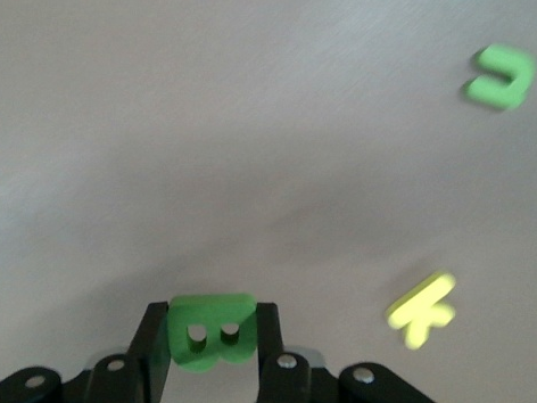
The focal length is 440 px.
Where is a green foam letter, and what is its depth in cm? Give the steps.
Pixel: (211, 334)
Edges: (212, 295), (212, 366)
Apparent span = 366 − 295 = 71 px
Real span ≈ 2.4 cm
Depth = focal length × real span ÷ apparent span = 440 × 2.4 ÷ 71 = 14.9 cm
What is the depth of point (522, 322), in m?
0.213
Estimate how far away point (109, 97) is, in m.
0.213
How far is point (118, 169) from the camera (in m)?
0.217
